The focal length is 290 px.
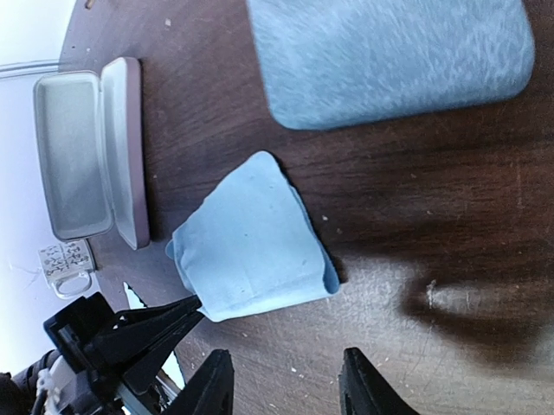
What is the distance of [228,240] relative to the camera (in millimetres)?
159

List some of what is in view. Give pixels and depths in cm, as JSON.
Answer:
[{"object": "open pinkish case", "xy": [87, 147], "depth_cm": 23.9}]

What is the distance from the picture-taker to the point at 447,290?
0.086 meters

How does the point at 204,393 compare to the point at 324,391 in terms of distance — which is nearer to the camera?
the point at 204,393

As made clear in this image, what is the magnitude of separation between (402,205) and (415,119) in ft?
0.092

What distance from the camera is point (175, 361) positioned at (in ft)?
1.014

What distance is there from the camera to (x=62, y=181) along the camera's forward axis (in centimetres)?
22.9

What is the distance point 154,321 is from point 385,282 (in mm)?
149

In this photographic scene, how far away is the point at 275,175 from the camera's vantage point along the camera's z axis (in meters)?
0.125

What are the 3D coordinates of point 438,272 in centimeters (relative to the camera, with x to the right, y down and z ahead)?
(5.3, 2.3, 8.7)

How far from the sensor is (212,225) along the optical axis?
0.165 meters

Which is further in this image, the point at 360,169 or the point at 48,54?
the point at 48,54

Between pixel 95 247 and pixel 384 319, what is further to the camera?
pixel 95 247

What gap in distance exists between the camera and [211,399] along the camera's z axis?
0.070m

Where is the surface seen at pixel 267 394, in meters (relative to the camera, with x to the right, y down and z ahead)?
(-0.010, 0.137, 0.182)

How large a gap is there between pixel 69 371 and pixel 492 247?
0.241 metres

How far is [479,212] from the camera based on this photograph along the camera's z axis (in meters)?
0.074

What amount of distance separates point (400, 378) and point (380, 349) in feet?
0.057
